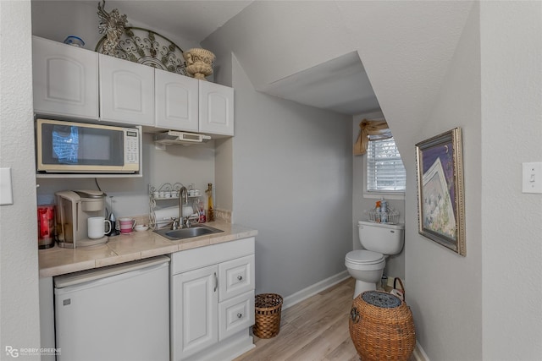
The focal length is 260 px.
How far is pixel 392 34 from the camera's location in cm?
152

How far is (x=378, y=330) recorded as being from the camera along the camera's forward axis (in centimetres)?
173

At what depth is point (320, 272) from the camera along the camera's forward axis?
328 cm

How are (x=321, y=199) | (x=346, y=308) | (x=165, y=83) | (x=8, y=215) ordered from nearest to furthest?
(x=8, y=215)
(x=165, y=83)
(x=346, y=308)
(x=321, y=199)

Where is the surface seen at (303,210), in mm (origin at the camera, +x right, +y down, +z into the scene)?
(380, 346, 3074)

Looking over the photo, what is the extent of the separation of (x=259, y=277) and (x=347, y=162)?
6.68ft

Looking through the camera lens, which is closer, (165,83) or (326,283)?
(165,83)

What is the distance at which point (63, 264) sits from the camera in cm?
133

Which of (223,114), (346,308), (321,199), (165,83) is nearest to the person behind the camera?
(165,83)

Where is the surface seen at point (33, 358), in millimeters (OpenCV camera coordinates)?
(-994, 748, 1104)

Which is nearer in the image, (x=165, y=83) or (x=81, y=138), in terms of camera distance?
(x=81, y=138)

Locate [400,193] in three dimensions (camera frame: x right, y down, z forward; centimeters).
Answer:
(160, 16, 327)

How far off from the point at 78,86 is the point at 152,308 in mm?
1419

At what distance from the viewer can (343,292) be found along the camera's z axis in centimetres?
319

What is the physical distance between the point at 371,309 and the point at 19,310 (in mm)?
1898

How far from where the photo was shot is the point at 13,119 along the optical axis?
107cm

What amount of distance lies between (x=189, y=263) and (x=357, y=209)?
2.66 m

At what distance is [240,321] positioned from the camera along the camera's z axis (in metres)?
2.06

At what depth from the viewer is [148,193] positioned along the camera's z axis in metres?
2.22

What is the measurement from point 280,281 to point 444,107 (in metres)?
2.17

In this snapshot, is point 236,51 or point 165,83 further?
point 236,51

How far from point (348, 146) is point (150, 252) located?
9.73ft

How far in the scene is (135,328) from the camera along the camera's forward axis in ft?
5.14
